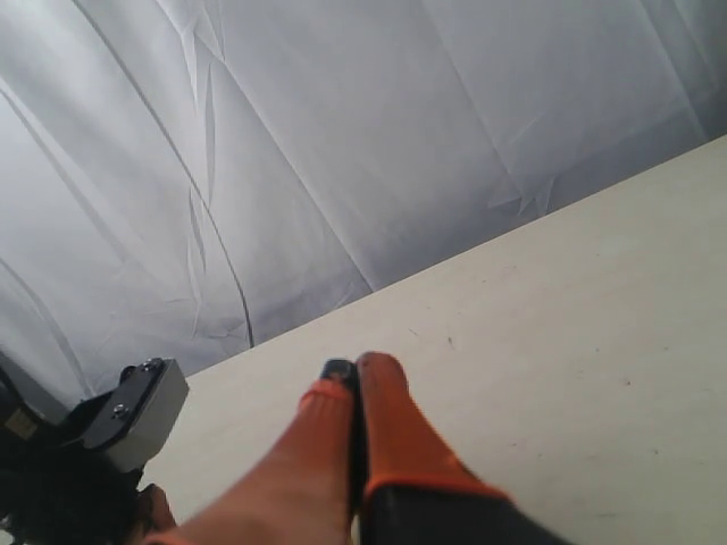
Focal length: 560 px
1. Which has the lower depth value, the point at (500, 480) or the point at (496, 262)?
The point at (500, 480)
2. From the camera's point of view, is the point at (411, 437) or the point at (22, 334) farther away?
The point at (22, 334)
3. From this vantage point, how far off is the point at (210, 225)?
Approximately 79.9 centimetres
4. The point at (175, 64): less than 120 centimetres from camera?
Yes
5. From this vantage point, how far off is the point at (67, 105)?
Approximately 73.4 centimetres
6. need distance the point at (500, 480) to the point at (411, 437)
Approximately 32.8 centimetres
